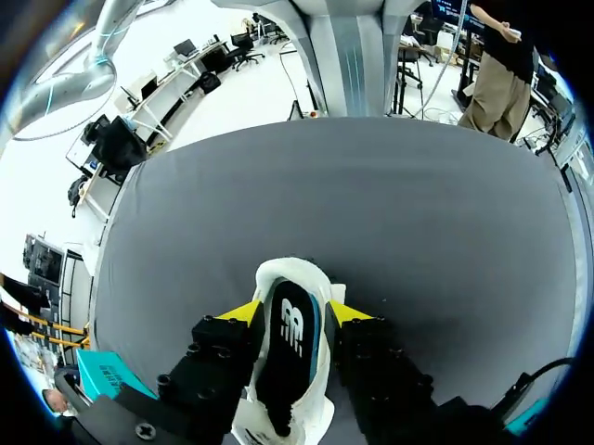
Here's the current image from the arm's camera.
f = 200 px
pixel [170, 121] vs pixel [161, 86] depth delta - 72 cm
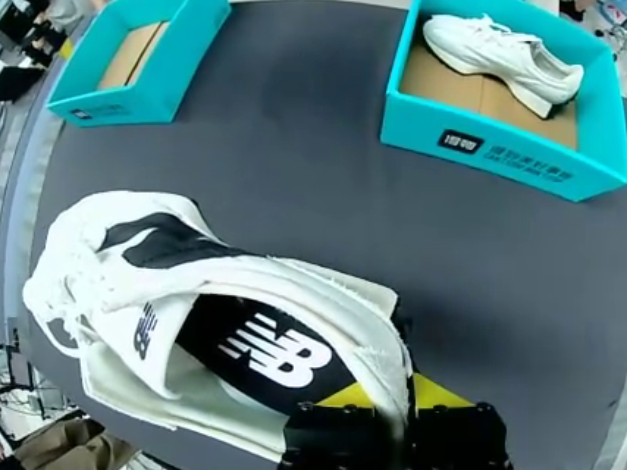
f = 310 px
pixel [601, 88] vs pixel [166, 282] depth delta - 22 cm
